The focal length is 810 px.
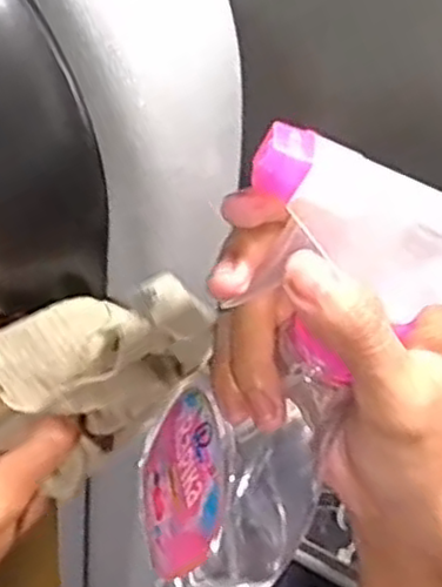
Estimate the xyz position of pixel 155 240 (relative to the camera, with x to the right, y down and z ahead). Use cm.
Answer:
(-2.4, -1.9, 29.6)

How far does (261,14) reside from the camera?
1.84 m

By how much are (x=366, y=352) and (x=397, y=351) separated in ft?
0.04

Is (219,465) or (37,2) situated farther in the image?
(219,465)

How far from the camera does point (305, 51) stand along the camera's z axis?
6.079 feet

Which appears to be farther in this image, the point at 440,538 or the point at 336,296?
the point at 440,538

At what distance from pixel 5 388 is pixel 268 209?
12.3cm

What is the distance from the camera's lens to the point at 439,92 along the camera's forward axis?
180.7cm

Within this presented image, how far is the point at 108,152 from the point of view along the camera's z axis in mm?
273

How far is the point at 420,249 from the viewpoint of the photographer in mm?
237

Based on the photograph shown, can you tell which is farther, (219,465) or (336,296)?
(219,465)

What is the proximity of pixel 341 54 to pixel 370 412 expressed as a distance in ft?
5.51

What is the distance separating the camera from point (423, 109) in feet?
6.09

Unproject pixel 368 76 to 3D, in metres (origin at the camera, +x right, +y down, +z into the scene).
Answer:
(0.317, -0.471, 1.823)

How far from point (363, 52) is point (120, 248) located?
63.08 inches

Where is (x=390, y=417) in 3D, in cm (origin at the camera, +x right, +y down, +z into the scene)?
(4.9, 3.6, 23.9)

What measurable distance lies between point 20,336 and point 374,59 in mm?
1645

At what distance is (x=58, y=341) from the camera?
0.966 feet

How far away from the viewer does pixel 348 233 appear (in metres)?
0.24

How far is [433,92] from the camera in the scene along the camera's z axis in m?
1.81

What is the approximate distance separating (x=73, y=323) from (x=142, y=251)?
0.123ft
